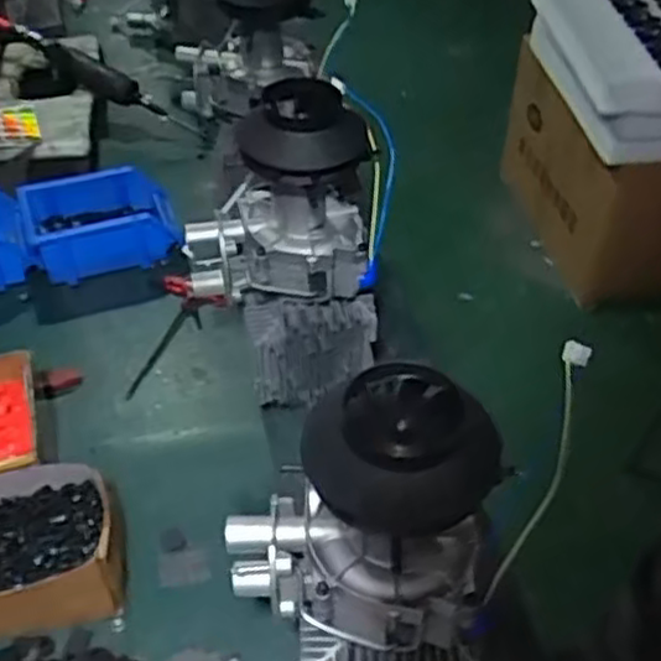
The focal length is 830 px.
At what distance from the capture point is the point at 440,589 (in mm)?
494

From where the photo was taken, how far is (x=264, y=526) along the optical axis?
51.5 centimetres

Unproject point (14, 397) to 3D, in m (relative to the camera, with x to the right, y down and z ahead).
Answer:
(-0.304, 0.065, 0.796)

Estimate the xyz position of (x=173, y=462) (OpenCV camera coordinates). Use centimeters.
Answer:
(-16.0, 13.5, 84.2)

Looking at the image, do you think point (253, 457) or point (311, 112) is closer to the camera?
point (311, 112)

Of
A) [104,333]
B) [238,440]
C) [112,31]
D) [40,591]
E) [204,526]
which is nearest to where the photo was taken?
[40,591]

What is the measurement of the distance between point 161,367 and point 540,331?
140.0 cm

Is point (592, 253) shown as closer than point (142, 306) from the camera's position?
No

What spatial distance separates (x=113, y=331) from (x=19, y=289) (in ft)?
0.472

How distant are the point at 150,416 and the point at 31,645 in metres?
0.271

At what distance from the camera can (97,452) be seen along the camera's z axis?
33.26 inches

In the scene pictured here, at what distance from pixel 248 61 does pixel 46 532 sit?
1.795ft

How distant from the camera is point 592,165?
191.7cm

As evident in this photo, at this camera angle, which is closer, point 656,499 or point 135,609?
point 135,609

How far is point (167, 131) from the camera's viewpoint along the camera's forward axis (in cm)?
125.2

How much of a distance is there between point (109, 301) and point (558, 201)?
135.6 centimetres

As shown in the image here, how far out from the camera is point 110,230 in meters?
1.009

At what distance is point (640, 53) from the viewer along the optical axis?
1672 mm

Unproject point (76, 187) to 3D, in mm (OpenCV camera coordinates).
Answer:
(-324, -182, 1067)

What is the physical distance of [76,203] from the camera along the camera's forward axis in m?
1.090

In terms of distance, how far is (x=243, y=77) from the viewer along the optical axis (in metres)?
0.944

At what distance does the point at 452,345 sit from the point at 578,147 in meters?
0.554

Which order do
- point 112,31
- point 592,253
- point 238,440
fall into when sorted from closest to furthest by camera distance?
point 238,440 → point 112,31 → point 592,253
